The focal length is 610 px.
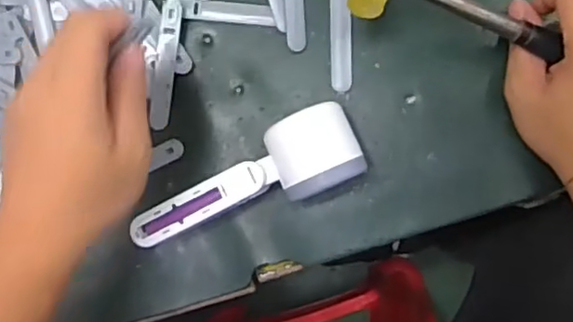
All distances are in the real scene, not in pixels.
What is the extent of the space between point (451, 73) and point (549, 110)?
7.5cm

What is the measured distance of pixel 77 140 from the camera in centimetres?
32.6

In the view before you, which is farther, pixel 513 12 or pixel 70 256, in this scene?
pixel 513 12

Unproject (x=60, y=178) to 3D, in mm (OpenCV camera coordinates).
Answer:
(-122, 9, 327)

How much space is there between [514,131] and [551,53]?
2.24 inches

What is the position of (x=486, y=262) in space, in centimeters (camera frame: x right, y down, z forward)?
(19.3, 9.9, 60.1)

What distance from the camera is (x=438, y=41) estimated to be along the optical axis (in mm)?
446

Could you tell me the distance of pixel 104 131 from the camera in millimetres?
333

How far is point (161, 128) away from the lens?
0.462 meters

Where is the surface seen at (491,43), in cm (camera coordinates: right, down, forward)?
(14.2, -8.1, 43.5)

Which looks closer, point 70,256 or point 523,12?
point 70,256

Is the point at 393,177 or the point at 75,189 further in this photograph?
the point at 393,177

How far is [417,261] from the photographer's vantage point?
3.991 ft

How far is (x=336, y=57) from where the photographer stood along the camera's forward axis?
0.457 metres

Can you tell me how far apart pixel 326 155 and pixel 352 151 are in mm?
18

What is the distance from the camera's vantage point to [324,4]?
45.9 cm

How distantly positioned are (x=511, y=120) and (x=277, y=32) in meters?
0.177

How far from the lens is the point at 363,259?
3.910 feet

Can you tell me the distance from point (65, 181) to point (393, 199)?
23.5 centimetres

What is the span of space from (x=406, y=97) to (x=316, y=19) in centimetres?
8.7

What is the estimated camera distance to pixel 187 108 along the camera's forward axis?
464mm
